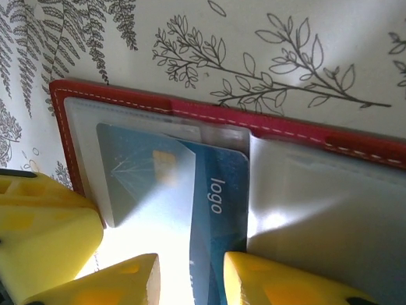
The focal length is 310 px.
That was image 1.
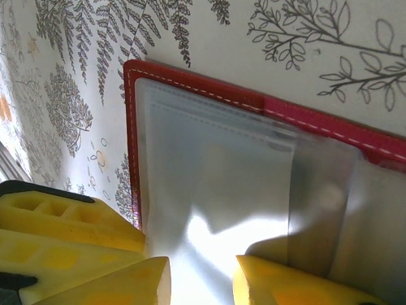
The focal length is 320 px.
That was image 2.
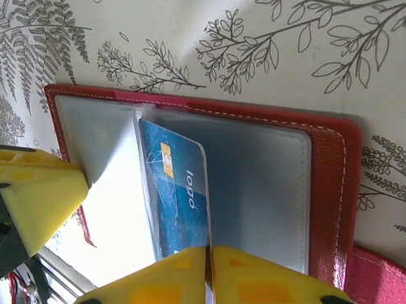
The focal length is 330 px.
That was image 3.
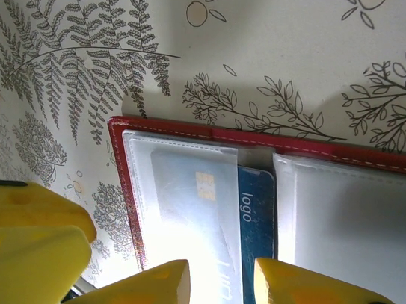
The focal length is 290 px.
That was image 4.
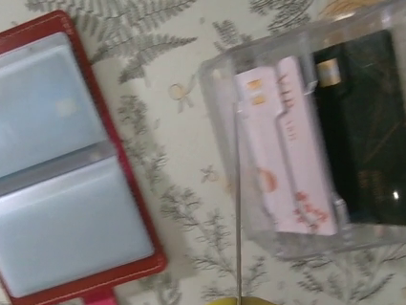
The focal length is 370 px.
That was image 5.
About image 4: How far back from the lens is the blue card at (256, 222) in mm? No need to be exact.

104

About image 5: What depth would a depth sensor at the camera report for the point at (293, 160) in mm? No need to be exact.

177

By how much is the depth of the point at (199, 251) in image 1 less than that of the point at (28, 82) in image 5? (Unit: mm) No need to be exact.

114

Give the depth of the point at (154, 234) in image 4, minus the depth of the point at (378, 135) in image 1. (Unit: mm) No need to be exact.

90

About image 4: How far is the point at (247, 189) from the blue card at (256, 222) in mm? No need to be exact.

13

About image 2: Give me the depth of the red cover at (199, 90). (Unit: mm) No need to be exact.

92

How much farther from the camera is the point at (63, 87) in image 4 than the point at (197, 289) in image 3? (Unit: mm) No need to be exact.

95

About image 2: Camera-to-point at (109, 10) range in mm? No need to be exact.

120

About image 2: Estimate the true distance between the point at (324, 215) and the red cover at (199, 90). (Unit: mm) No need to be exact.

47

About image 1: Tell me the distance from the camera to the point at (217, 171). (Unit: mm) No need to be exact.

84

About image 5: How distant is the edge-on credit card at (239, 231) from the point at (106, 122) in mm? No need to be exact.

100

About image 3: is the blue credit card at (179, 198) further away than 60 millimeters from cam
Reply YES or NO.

YES

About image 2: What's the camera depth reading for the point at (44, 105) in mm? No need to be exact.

221

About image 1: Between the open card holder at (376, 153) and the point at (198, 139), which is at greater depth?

point at (198, 139)

